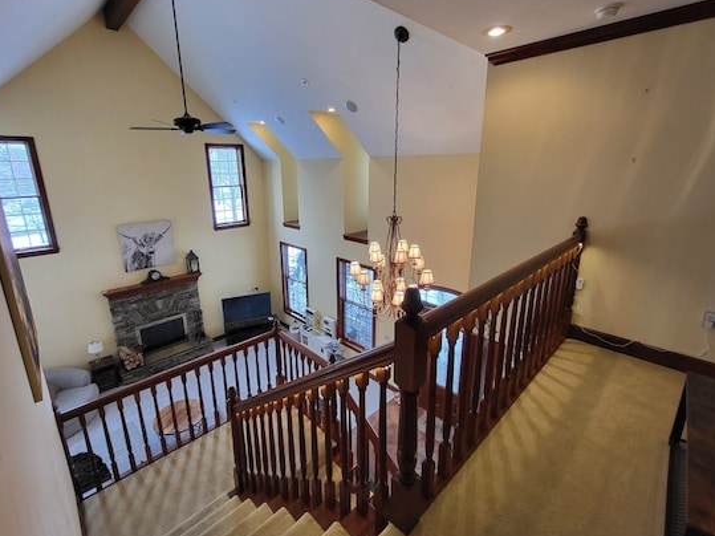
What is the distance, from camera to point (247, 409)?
268 cm

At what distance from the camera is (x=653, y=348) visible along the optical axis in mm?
2636

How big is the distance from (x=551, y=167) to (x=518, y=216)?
1.46 ft

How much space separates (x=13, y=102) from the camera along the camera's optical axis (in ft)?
17.1

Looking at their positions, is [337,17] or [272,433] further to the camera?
[337,17]

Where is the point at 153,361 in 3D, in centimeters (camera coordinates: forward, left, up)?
(704, 401, -182)

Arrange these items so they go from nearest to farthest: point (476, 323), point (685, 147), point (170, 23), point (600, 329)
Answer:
point (476, 323)
point (685, 147)
point (600, 329)
point (170, 23)

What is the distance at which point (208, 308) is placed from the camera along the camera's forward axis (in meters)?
8.02

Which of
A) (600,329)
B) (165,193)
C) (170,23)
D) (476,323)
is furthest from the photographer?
(165,193)

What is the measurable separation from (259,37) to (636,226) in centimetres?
449

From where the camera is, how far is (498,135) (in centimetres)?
295

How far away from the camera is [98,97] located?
5.91 meters

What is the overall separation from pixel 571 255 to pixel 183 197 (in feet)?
22.9

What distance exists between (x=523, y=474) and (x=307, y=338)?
6514 mm

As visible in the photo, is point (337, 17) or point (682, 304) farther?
point (337, 17)

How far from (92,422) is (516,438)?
20.6 feet

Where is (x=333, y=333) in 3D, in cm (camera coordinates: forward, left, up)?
(755, 51, -136)

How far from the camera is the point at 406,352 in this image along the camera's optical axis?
1.32 meters

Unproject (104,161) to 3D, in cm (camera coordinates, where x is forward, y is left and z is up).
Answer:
(617, 444, 188)

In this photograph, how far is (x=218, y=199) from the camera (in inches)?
308

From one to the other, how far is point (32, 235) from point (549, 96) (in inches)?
294

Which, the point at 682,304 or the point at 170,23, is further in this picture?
the point at 170,23

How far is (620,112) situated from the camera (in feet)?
7.90
